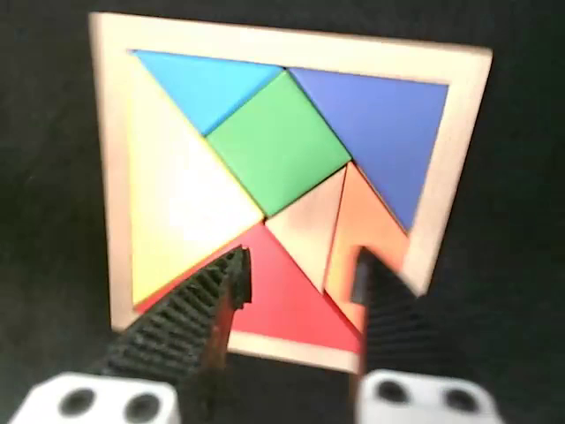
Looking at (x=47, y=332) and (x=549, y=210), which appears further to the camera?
(x=47, y=332)

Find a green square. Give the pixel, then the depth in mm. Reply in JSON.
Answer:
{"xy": [278, 142], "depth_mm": 140}

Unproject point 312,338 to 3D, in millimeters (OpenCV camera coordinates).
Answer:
(14, 56, 168)

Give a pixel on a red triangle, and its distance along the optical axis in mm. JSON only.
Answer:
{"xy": [282, 301], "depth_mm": 163}

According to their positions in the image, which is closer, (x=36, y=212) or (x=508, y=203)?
(x=508, y=203)

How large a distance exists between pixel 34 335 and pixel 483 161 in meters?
0.206

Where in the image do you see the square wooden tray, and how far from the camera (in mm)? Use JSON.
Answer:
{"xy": [291, 40], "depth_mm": 130}

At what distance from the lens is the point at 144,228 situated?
0.524 feet

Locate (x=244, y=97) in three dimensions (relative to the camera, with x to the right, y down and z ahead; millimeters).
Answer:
(-11, -37, 137)

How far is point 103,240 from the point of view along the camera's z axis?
0.546ft

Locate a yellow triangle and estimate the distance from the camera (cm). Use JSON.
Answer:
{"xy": [181, 199], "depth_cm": 15.3}

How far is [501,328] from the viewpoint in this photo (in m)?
0.160

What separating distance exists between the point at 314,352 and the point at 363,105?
0.104 m

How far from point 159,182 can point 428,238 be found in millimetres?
101

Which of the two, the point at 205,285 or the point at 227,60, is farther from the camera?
the point at 227,60

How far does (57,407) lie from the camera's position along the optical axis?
0.236 ft

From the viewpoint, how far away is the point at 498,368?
0.548 feet

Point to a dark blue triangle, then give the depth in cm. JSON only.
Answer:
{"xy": [384, 124], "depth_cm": 13.4}

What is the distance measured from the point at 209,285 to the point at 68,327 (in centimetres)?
11.1

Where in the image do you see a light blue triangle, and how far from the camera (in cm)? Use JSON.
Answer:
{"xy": [213, 79], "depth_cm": 13.6}

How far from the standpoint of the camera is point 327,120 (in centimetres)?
13.7

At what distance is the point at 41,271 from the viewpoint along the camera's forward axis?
0.577 feet

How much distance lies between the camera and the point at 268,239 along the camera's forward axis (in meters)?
0.154
